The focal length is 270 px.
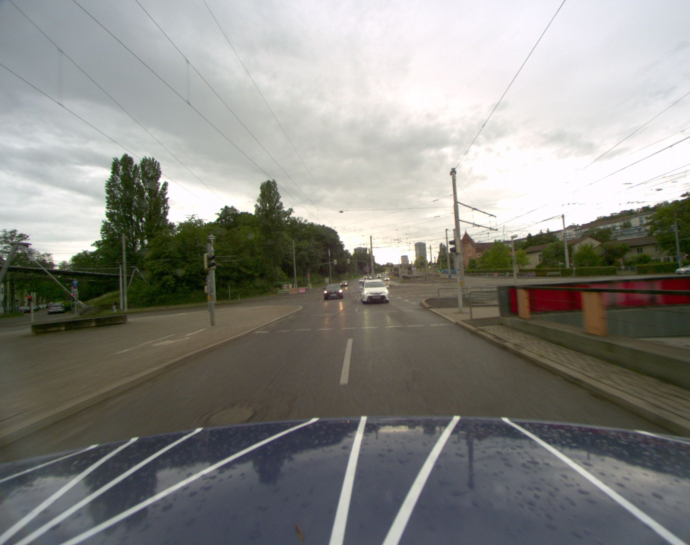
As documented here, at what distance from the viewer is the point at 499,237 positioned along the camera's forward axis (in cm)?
7528

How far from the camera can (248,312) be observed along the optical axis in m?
17.3

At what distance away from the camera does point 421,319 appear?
9.66 m

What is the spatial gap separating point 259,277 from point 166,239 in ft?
61.6

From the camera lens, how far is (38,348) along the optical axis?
1418 centimetres

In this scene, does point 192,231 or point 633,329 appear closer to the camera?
point 633,329

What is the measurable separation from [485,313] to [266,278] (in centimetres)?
4632

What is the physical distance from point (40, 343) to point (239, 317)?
10.3 m

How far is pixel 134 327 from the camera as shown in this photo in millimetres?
16759

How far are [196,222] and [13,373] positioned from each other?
1705 inches

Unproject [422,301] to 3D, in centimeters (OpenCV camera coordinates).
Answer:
(484, 183, 1669)

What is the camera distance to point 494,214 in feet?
82.3

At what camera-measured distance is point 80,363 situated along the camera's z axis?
30.5 feet

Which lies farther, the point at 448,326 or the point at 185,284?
the point at 185,284

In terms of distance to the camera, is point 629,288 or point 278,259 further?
point 278,259

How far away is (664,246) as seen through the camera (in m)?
52.0

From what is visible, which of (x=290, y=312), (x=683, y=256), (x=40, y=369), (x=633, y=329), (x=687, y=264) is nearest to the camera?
(x=633, y=329)

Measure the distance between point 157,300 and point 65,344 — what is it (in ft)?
108

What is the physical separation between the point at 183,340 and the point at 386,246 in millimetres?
25398

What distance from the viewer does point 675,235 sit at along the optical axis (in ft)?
163

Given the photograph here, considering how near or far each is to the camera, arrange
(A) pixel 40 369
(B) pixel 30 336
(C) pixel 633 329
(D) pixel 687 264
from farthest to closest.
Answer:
(D) pixel 687 264 > (B) pixel 30 336 > (A) pixel 40 369 > (C) pixel 633 329

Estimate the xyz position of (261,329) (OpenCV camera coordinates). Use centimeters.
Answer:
(-288, 202, 983)

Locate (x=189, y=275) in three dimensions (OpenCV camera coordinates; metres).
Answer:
(-24.73, 0.62, 46.02)
